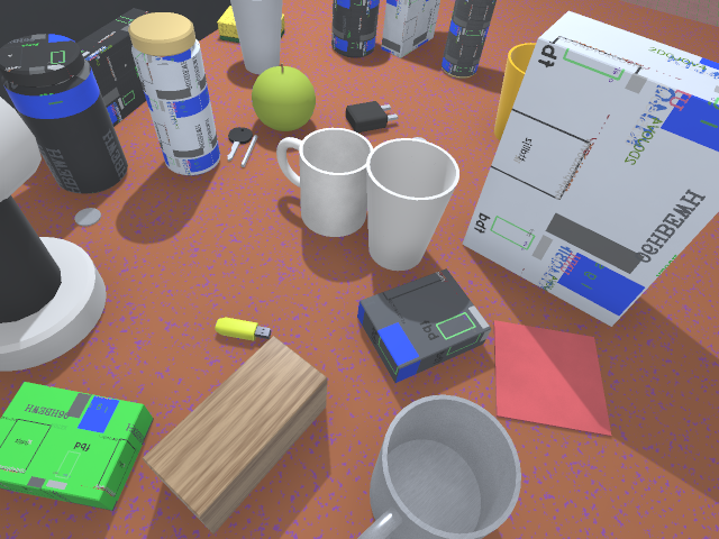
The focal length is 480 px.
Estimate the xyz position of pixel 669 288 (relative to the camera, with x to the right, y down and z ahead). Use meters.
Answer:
(0.314, 0.019, 0.489)

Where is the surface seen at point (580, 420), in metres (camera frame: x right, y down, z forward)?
(0.179, 0.123, 0.392)

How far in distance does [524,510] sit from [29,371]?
39.5 cm

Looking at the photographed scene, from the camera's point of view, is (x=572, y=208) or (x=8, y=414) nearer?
(x=8, y=414)

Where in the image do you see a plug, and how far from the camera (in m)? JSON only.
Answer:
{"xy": [242, 329], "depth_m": 0.410}

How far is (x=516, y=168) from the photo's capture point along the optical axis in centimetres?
40.9

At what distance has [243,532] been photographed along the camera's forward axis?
326 millimetres

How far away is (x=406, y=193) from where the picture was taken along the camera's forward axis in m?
0.47

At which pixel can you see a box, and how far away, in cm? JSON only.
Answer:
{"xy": [70, 445], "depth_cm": 32.5}

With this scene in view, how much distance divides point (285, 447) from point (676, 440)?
31.2 centimetres

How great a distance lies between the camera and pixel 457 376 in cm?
41.0

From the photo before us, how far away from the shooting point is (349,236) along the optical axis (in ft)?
1.64

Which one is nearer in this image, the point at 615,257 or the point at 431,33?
the point at 615,257

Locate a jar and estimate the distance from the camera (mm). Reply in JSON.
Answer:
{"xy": [175, 91], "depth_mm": 452}

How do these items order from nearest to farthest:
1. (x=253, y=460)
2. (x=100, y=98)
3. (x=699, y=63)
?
1. (x=253, y=460)
2. (x=699, y=63)
3. (x=100, y=98)

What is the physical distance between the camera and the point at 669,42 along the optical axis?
834 mm

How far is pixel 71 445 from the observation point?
1.065 ft

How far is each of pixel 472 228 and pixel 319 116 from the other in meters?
0.27

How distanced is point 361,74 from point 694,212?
486 mm

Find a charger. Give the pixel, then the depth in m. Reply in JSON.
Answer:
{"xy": [369, 116], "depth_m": 0.601}

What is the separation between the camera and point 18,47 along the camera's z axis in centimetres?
42.0
